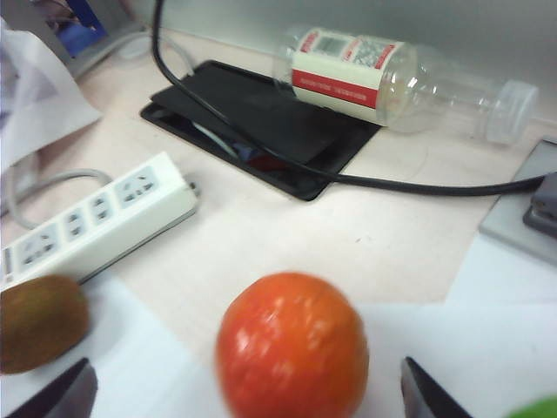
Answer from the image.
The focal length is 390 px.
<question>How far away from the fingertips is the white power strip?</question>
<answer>Roughly 25.2 cm.</answer>
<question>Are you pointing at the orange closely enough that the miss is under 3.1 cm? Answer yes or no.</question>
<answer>No</answer>
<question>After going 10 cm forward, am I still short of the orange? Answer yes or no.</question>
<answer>No</answer>
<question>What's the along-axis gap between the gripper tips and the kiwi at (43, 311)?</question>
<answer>Around 11.9 cm to go.</answer>
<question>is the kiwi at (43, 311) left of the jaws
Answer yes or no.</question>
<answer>Yes</answer>
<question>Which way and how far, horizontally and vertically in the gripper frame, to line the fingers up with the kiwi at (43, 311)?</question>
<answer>Move the gripper 14.8 cm left and 10.9 cm down.</answer>
